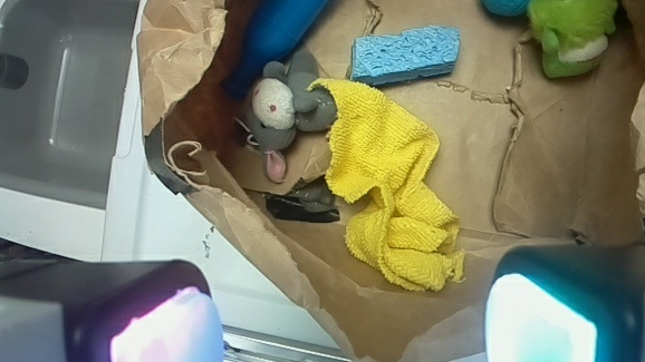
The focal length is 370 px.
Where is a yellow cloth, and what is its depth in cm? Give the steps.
Location: (388, 182)
Endpoints: (334, 195), (427, 173)
Span in pixels = sqrt((427 - 334)**2 + (195 - 173)**2) = 96 px
True span ~ 5.6 cm
Distance = focal length * true span / span in pixels = 370 * 5.6 / 96 = 21.6 cm
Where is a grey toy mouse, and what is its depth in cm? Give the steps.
Location: (280, 106)
Endpoints: (251, 133), (331, 96)
Span in pixels = sqrt((331 - 251)**2 + (133 - 96)**2) = 88 px
True span ~ 5.2 cm
Distance = focal length * true span / span in pixels = 370 * 5.2 / 88 = 21.9 cm
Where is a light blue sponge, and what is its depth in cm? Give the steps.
Location: (404, 54)
Endpoints: (352, 64), (459, 47)
Span in pixels = sqrt((459 - 352)**2 + (64 - 47)**2) = 108 px
True span ~ 6.5 cm
Distance = focal length * true span / span in pixels = 370 * 6.5 / 108 = 22.3 cm
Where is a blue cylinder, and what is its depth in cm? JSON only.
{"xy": [285, 10], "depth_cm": 22.6}
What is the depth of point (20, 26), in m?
0.323
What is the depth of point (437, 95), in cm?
23.9
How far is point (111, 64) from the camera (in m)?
0.356
